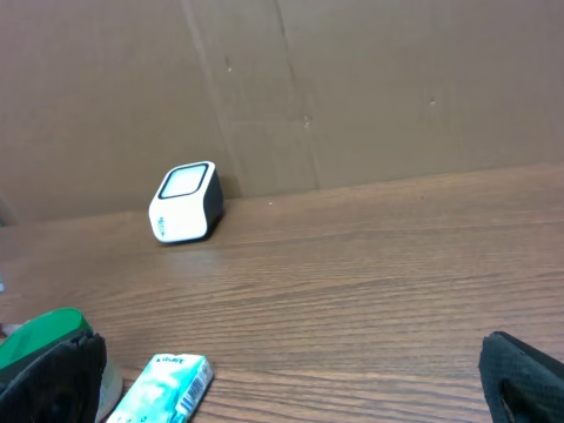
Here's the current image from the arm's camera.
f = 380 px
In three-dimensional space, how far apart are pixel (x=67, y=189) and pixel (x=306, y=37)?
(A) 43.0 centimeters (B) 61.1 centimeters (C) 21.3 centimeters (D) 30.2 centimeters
(B) 61.1 centimeters
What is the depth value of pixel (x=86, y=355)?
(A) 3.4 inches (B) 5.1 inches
(A) 3.4 inches
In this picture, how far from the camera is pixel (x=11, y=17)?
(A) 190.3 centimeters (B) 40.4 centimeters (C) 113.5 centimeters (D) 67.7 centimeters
(D) 67.7 centimeters
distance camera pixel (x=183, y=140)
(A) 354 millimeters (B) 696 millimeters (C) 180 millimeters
(B) 696 millimeters
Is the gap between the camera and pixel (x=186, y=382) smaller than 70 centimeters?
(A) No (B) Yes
(B) Yes
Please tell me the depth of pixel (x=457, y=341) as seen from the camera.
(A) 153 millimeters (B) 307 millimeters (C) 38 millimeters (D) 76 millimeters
(B) 307 millimeters
